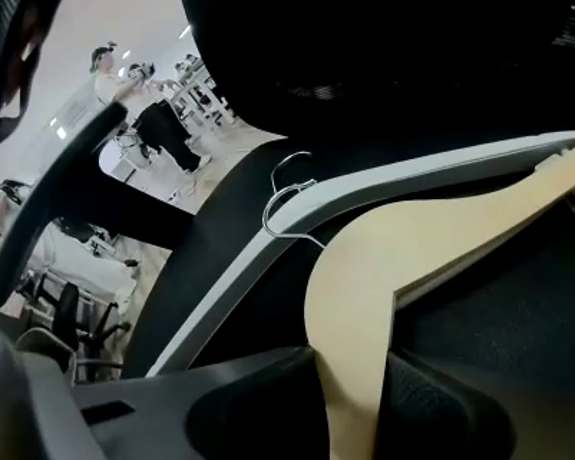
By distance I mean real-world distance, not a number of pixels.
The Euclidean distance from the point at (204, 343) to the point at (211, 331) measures 1.2 cm.
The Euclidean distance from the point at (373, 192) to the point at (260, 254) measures 9.1 cm.
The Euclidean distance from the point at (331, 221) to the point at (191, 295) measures 15.1 cm.
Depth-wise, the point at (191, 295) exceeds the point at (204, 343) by 4.8 cm.
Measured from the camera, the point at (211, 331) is 15.8 cm away.
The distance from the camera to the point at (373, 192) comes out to 13.6 cm.
